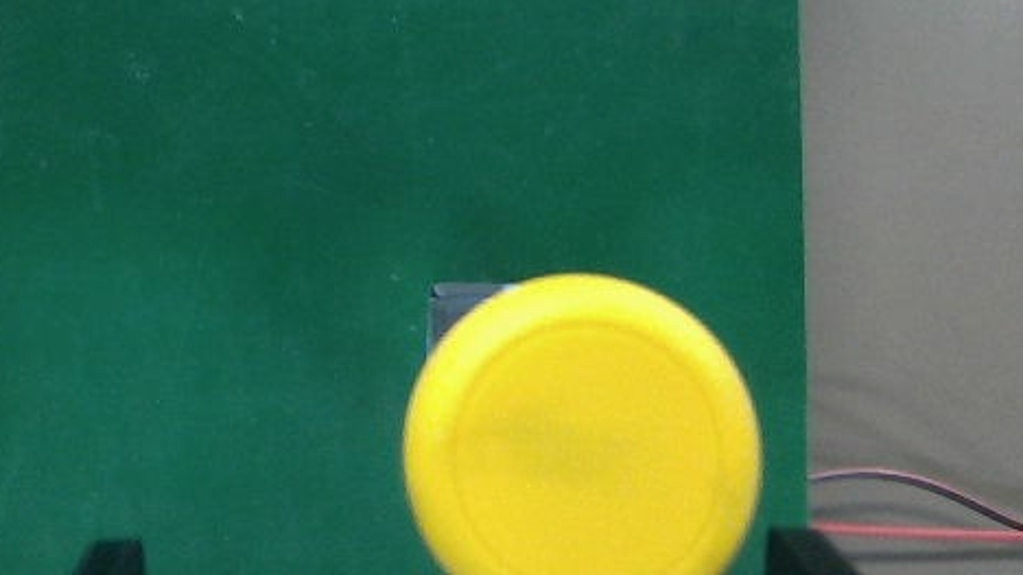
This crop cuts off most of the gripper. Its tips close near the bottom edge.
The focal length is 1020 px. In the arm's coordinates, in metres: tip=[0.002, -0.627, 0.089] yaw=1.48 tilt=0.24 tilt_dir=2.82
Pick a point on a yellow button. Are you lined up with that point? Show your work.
Yellow button: pixel (584, 458)
Going straight down, the gripper lands at: (448, 556)
Gap right in the image ≈ 0.015 m
Gap up in the image ≈ 0.018 m
Image right, in the arm's axes = (cos(yaw), sin(yaw)) = (cos(1.48), sin(1.48)) = (0.091, 0.996)
Image up, in the arm's axes = (-sin(yaw), cos(yaw)) = (-0.996, 0.091)
Move = gap right · image right + gap up · image up = 0.015 · (0.091, 0.996) + 0.018 · (-0.996, 0.091) = (-0.017, 0.017) m
Target = tip + move = (0.002, -0.627) + (-0.017, 0.017) = (-0.015, -0.610) m
Distance to move = √((-0.017)² + 0.017²) = 0.024 m
Lined up (within 0.02 m)? 0.024 ≥ 0.02, so no
